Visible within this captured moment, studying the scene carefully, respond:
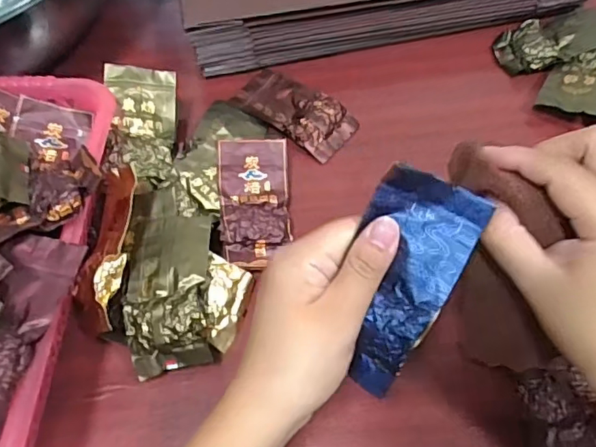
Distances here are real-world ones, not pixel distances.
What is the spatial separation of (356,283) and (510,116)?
314 mm

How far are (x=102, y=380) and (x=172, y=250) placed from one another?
4.02 inches

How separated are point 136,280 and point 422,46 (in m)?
0.363

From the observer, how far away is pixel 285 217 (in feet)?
1.365

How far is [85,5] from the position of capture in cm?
54.6

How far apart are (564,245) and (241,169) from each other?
249 mm

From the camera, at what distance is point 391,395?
1.152ft

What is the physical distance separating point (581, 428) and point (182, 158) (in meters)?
0.340

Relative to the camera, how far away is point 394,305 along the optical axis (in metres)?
0.265

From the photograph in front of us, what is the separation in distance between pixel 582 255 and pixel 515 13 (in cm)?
36.5

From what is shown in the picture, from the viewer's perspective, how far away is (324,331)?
0.252m

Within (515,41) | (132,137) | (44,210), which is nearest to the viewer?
(44,210)

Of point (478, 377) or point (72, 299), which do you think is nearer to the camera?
point (478, 377)

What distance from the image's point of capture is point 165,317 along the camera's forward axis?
13.79 inches

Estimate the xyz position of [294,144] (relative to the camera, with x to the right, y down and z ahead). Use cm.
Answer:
(-0.3, -6.9, 46.6)

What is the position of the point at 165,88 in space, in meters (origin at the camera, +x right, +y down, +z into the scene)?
(-0.113, -0.115, 0.455)

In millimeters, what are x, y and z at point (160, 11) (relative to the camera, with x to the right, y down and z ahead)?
(-154, -237, 598)

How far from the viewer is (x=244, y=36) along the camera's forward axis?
0.499m

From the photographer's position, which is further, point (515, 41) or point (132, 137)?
point (515, 41)

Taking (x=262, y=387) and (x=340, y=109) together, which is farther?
(x=340, y=109)

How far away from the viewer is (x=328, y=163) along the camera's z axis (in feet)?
1.520

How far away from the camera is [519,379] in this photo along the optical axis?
13.55 inches

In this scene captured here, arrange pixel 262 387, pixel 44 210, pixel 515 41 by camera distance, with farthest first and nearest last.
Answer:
pixel 515 41 → pixel 44 210 → pixel 262 387
